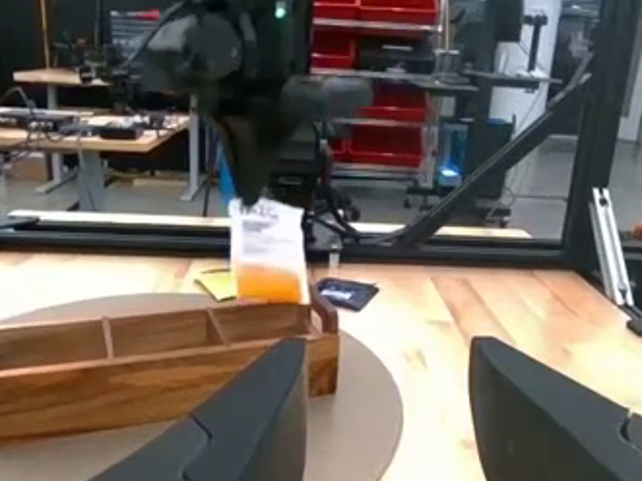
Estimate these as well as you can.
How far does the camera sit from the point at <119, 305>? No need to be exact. 24 inches
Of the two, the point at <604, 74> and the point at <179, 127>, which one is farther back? the point at <179, 127>
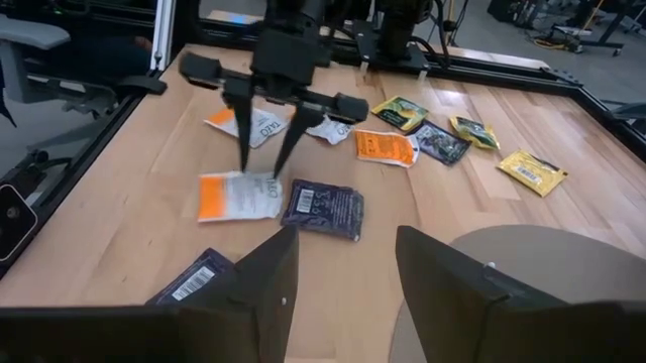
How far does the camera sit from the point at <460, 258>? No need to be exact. 3 inches
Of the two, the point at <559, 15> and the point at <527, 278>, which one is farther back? the point at <559, 15>
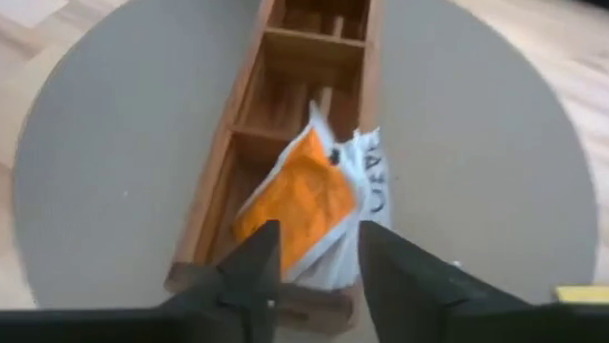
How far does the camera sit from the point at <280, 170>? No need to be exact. 6 inches
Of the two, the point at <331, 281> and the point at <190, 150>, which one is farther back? the point at <190, 150>
